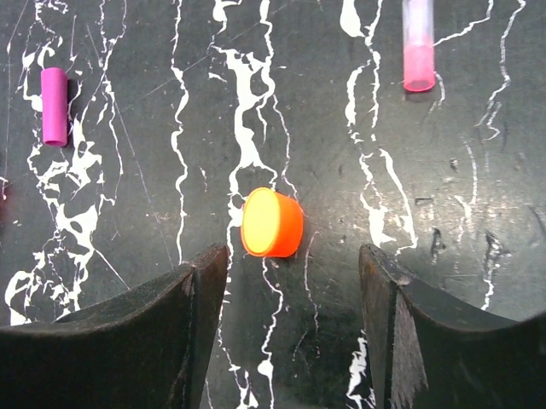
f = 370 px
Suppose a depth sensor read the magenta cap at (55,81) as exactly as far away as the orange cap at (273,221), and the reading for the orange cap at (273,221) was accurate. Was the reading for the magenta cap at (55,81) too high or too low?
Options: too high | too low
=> too low
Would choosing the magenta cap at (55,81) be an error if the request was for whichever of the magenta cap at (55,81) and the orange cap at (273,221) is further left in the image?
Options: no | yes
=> no
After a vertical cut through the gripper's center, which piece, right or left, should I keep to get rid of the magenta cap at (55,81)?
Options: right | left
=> right
